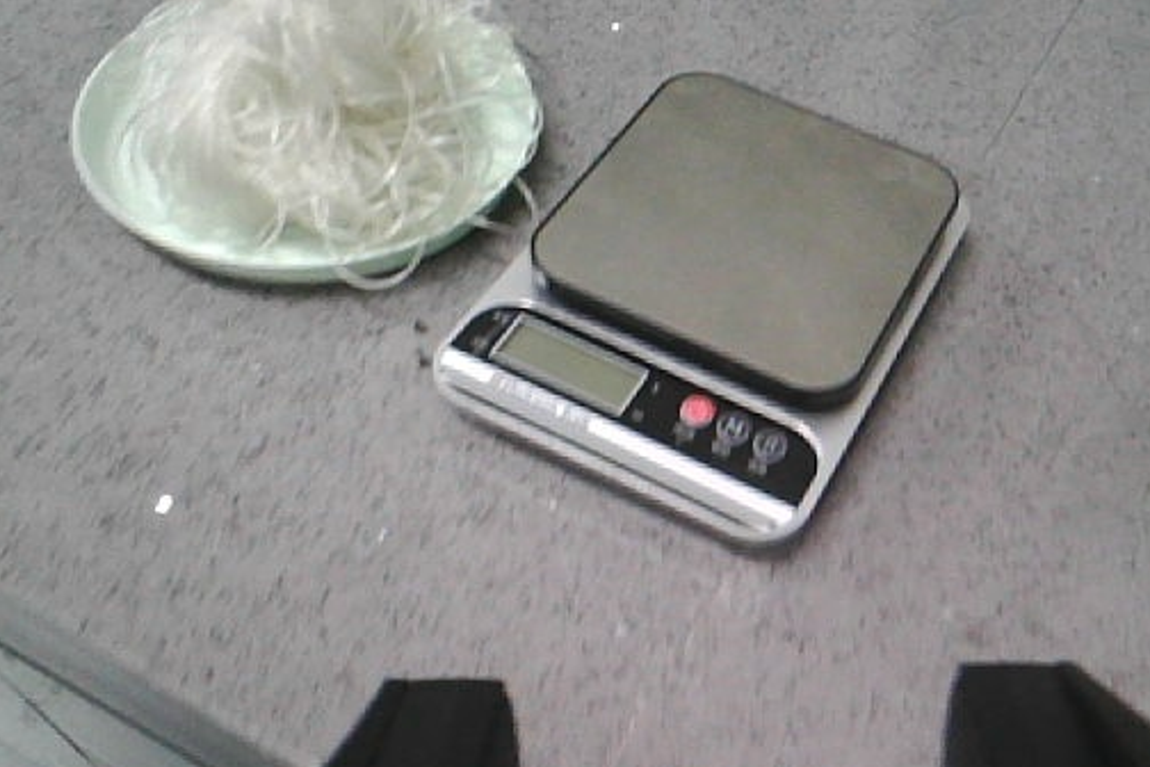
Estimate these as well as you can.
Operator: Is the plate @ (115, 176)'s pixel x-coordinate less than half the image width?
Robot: yes
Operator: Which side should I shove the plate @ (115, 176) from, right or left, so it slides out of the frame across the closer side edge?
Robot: right
